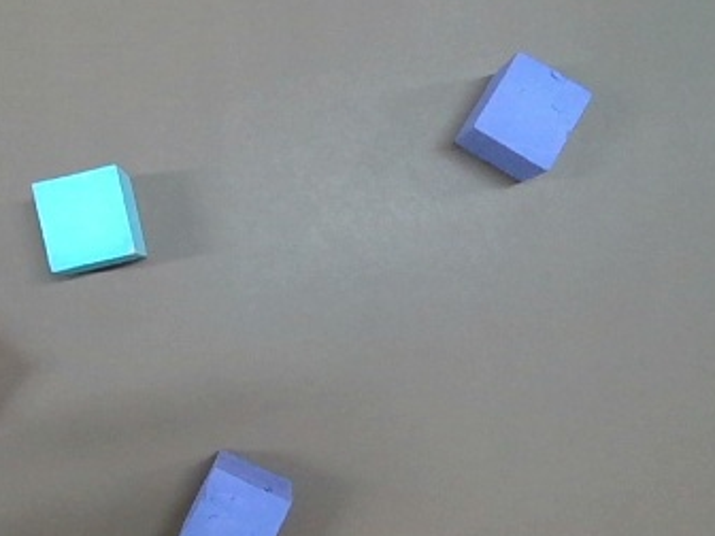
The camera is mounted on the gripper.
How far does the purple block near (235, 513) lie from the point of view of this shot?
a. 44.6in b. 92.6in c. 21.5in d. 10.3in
c. 21.5in
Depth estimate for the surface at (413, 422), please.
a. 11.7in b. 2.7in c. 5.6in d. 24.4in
d. 24.4in
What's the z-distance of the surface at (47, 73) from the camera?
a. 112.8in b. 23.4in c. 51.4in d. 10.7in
b. 23.4in
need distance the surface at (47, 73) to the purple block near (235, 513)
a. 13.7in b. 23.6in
a. 13.7in
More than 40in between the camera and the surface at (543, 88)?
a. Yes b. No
b. No
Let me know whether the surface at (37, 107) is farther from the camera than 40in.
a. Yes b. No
b. No
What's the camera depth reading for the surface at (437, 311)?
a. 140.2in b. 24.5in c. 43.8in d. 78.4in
b. 24.5in
